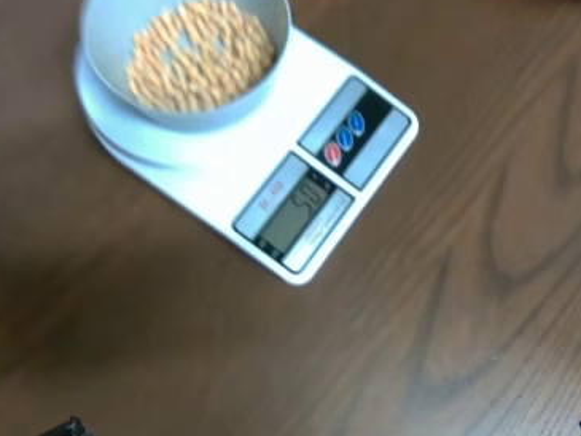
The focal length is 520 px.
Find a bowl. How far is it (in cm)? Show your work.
Pixel: (105, 13)
Edges: (88, 61), (280, 61)
Size in pixels = 280 - 88 = 192 px
Real size ≈ 11.4 cm
Distance from the camera = focal length · real size / size in pixels = 520 · 11.4 / 192 = 30.9 cm
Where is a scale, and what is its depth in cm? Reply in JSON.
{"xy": [279, 175], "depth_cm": 34.7}
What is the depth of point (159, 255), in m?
0.351
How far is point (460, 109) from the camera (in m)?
0.392
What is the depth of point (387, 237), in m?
0.365
